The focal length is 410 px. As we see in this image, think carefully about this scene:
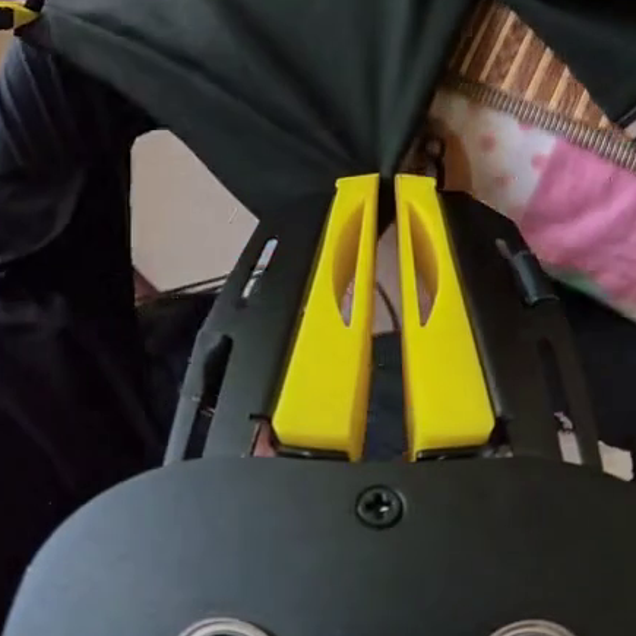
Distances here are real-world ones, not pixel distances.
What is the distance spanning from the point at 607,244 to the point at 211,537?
8.09 inches

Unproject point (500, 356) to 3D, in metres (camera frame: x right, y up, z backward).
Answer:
(0.033, -0.008, -0.071)

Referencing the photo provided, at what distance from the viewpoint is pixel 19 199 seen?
15.33 inches

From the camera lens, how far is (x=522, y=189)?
182 mm

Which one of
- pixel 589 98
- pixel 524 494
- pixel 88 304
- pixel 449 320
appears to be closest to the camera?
pixel 524 494

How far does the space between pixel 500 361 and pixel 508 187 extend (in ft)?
0.491

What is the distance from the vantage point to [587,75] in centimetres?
13.9

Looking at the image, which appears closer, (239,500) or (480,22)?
(239,500)

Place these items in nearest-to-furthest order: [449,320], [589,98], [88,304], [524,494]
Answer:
[524,494] < [449,320] < [589,98] < [88,304]

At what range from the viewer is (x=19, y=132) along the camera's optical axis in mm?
392

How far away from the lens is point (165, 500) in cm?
5.6

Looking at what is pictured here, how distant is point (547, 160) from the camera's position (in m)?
0.168

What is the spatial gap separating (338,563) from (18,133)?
0.548 metres

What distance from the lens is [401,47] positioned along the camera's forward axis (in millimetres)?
165

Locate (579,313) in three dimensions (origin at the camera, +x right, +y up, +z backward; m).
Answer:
(0.146, -0.005, -0.204)

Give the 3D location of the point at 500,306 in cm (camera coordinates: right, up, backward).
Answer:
(3.6, 0.1, -7.8)

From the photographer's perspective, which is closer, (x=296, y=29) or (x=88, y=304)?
(x=296, y=29)

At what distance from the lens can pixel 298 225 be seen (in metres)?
0.099

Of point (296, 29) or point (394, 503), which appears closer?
point (394, 503)

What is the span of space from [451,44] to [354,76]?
52 mm

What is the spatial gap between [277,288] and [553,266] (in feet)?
0.566

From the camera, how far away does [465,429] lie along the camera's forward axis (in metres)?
0.065

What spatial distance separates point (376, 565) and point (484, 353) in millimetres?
42
